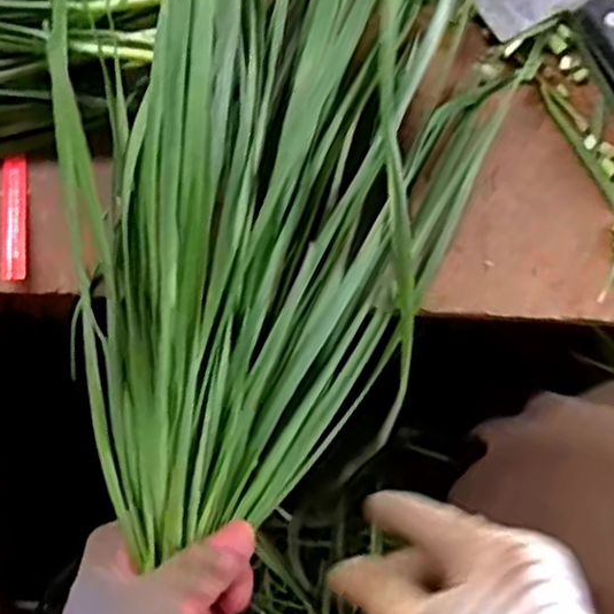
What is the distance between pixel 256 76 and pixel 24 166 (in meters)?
0.130

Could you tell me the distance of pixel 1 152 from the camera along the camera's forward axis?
0.408 m

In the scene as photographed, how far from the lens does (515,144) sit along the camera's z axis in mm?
450

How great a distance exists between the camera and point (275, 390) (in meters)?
0.384

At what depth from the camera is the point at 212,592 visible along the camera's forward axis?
0.351 m

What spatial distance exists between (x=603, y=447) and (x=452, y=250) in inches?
4.87

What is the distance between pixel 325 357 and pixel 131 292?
100mm

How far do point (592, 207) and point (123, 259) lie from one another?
251 mm

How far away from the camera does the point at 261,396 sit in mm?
381

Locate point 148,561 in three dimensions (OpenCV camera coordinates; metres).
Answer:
(-0.071, 0.114, 0.354)

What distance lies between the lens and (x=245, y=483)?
381mm

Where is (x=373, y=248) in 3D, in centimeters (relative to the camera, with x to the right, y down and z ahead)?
(3.0, -2.8, 40.2)

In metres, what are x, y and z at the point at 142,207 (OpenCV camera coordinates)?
(-0.076, -0.045, 0.363)

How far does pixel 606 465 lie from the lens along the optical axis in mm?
419

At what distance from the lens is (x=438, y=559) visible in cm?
38.3

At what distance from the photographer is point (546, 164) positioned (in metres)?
0.453
